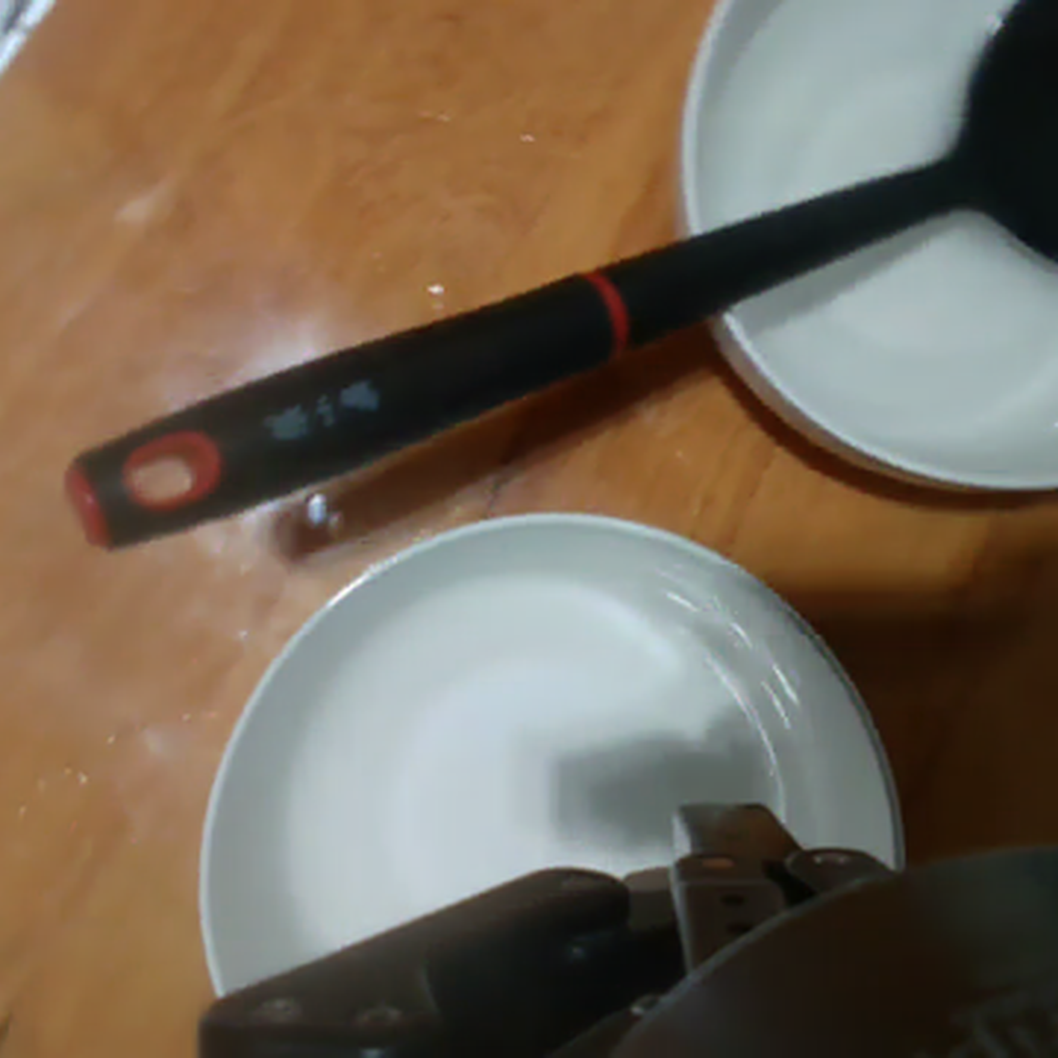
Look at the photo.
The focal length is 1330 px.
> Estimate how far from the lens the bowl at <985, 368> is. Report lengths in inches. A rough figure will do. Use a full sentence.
Relative to the camera, the bowl at <985, 368> sits at a depth of 16 inches.
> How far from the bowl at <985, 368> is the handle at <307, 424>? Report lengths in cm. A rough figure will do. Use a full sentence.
The handle at <307, 424> and the bowl at <985, 368> sit about 23 centimeters from each other.
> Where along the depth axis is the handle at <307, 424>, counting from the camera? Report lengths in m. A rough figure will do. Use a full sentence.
Along the camera's viewing axis, the handle at <307, 424> is 0.28 meters out.
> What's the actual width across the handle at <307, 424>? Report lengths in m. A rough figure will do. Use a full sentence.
Side to side, the width of the handle at <307, 424> is about 0.02 meters.
